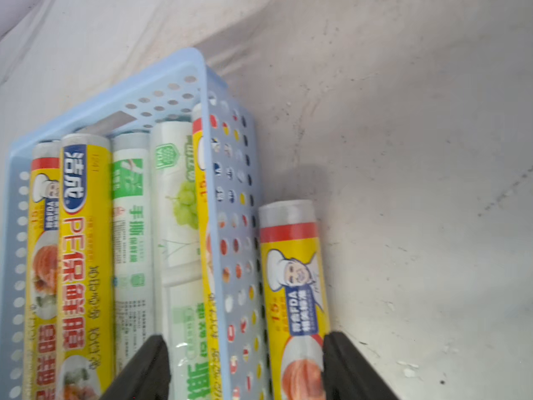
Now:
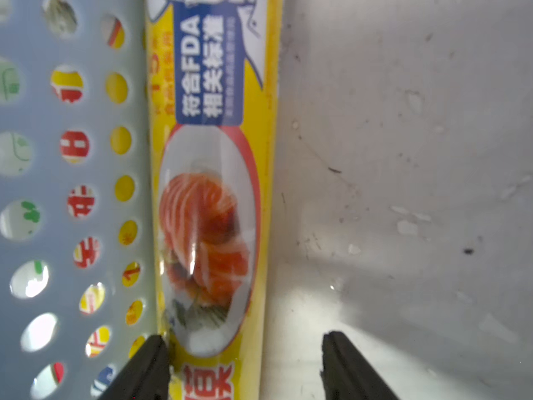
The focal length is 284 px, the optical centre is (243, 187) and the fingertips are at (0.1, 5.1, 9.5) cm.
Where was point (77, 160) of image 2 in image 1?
[245, 358]
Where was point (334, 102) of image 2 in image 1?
[353, 307]
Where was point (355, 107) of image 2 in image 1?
[364, 309]
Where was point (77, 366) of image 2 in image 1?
out of view
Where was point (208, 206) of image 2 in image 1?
[310, 376]
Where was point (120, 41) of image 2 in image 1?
[252, 295]
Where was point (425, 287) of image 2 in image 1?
out of view
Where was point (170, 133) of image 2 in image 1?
[287, 340]
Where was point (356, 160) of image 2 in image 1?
[372, 337]
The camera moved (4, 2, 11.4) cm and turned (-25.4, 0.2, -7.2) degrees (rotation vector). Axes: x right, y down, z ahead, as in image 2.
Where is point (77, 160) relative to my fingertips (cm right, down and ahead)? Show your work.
Same point in image 1: (245, 358)
Lens distortion: small
Corrected for the turn = (245, 358) rotated by (25.4, -0.2, 7.2) degrees = (233, 214)
Parallax in x = 233 - 77 = 156 px
Pixels from centre = 233 - 243 = -10 px
Depth = (focal length * move right - pixels from centre * move ahead) / parallax = (284 * 4 - (-10) * 11.4) / 156 = (1136 - (-114)) / 156 = 1250 / 156 = 8.0 cm
Right of the camera = (x - centre x) * depth / focal length = (77 - 243) * 8.0 / 284 = -4.7 cm
Down from the camera = (y - centre y) * depth / focal length = (160 - 187) * 8.0 / 284 = -0.8 cm
Offset = (right, down, depth) - fingertips = (-4.7, -0.8, 8.0) - (0.1, 5.1, 9.5) = (-4.8, -5.9, -1.5) cm
Between the fingers? no
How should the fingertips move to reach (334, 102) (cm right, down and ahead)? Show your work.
Same point in image 1: (353, 307)
Lens distortion: small, but non-square pixels can throw off triangulation
Depth ≈ 9.3 cm
Right of the camera ≈ 3.0 cm
Down from the camera ≈ -2.6 cm
Offset = (right, down, depth) - fingertips = (3.0, -2.6, 9.3) - (0.1, 5.1, 9.5) = (2.9, -7.7, -0.2) cm
Between the fingers? no
